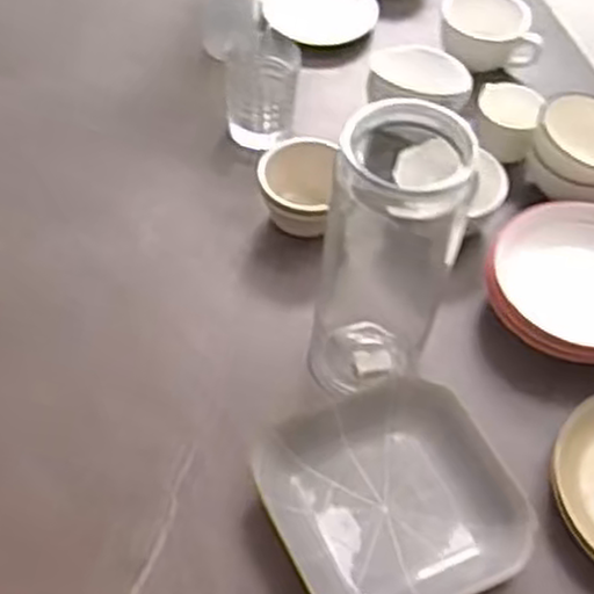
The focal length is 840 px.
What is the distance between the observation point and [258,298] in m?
0.84

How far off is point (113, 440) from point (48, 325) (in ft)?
0.47

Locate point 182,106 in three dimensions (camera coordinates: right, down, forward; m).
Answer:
(-0.134, -0.217, 1.011)

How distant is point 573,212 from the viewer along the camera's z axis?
0.87 m

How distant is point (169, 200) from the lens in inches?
36.58

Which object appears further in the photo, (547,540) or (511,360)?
(511,360)

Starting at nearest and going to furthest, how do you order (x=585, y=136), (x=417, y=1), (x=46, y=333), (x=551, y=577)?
(x=551, y=577), (x=46, y=333), (x=585, y=136), (x=417, y=1)

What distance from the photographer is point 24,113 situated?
100.3 centimetres

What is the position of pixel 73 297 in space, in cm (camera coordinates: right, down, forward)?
(-22.4, 0.2, 83.9)

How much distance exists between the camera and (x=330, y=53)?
109.9 centimetres

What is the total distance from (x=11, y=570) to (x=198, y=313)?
0.994 ft

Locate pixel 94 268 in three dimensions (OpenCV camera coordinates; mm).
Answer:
(-208, -27, 865)

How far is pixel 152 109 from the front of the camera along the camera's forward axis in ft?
3.31

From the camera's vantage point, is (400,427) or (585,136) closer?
(400,427)

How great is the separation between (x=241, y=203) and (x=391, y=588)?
0.45 m

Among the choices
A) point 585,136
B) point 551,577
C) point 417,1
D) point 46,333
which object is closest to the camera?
point 551,577

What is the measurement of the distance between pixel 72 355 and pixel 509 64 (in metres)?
0.63

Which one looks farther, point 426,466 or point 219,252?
point 219,252

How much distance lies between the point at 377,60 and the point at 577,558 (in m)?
0.58

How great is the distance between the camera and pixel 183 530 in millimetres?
693

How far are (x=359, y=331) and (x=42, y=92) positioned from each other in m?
0.49

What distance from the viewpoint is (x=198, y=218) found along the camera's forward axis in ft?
3.00

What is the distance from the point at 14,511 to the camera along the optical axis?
69.6 cm
